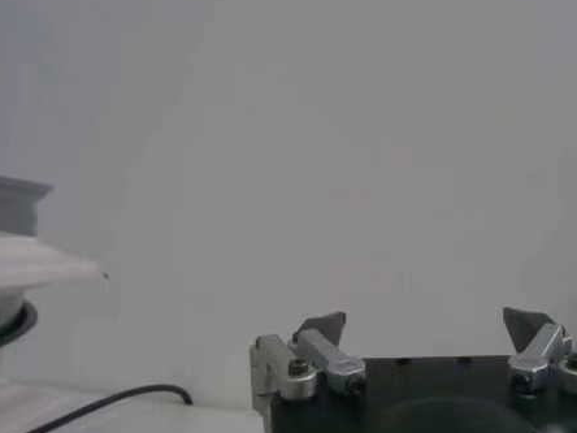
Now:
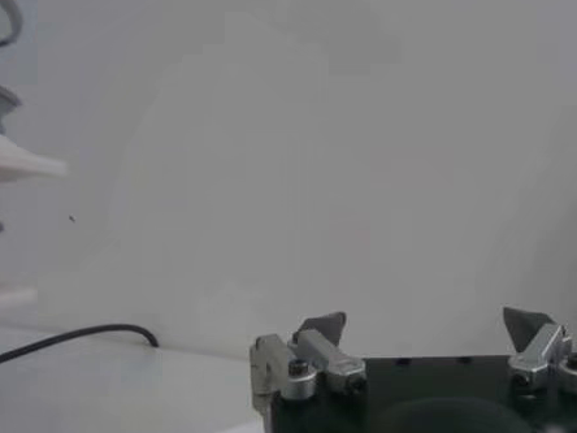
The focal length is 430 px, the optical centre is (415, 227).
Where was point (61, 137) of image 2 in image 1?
[99, 198]
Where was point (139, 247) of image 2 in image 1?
[174, 304]
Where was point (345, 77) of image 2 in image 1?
[372, 122]
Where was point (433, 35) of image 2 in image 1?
[460, 75]
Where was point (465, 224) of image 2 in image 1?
[503, 266]
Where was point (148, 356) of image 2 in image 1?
[183, 414]
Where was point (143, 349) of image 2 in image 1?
[178, 407]
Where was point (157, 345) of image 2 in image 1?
[191, 403]
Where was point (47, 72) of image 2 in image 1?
[86, 136]
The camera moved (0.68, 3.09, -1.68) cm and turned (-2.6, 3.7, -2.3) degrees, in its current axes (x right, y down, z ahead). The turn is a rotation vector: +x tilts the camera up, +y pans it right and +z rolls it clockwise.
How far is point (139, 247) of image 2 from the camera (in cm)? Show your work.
In image 1: (174, 304)
Lens distortion: small
With the camera's turn undone = (174, 304) rotated by (2.6, -3.7, 2.3) degrees = (135, 276)
Disparity in y = 276 - 247 = 29 px
Pixels from centre = 276 - 227 = 49 px
Depth = (focal length · move down - pixels from centre · move ahead) / disparity = (430 · 3.09 - 49 · (-1.68)) / 29 = (1328.7 - (-82.32)) / 29 = 1411.02 / 29 = 48.7 cm
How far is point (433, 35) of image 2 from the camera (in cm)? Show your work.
In image 1: (460, 75)
Lens distortion: small
With the camera's turn undone = (460, 75) rotated by (2.6, -3.7, 2.3) degrees = (439, 55)
Disparity in y = 55 - 35 = 20 px
Pixels from centre = 55 - 227 = -172 px
Depth = (focal length · move down - pixels from centre · move ahead) / disparity = (430 · 3.09 - (-172) · (-1.68)) / 20 = (1328.7 - 288.96) / 20 = 1039.74 / 20 = 52.0 cm
